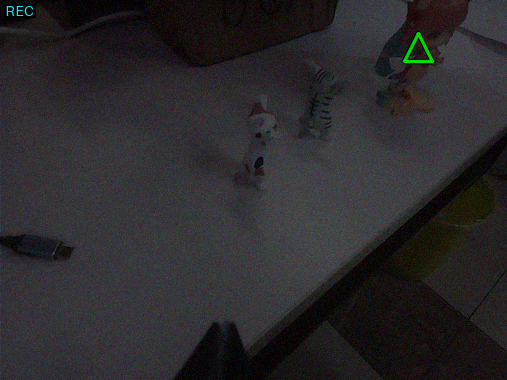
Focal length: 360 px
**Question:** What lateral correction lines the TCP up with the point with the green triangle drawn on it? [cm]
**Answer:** right by 12.7 centimeters

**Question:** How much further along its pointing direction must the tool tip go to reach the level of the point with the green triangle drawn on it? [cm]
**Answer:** 23.1 centimeters

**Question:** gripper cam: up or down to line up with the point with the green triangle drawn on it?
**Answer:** up

